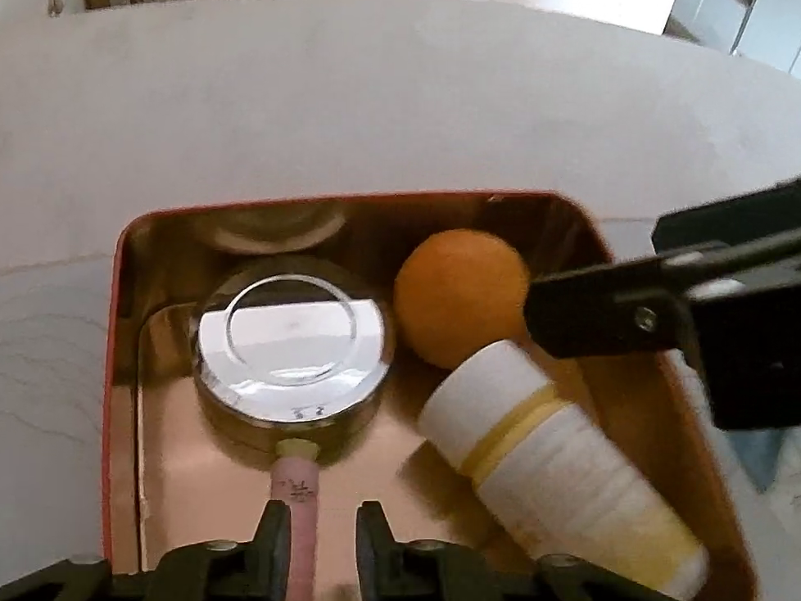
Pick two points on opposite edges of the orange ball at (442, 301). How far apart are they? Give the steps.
True size: about 5.2 cm
Endpoints: (396, 321), (527, 267)
Size in pixels = sqrt((527 - 396)^2 + (321 - 267)^2) = 142 px
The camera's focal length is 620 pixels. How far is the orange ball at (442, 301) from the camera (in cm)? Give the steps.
Distance from the camera = focal length * true size / size in pixels = 620 * 5.2 / 142 = 22.7 cm
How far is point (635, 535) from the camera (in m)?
0.162
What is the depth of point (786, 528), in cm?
21.9
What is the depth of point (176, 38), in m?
0.410
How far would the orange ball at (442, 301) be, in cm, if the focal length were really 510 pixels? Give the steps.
Distance from the camera = focal length * true size / size in pixels = 510 * 5.2 / 142 = 18.7 cm
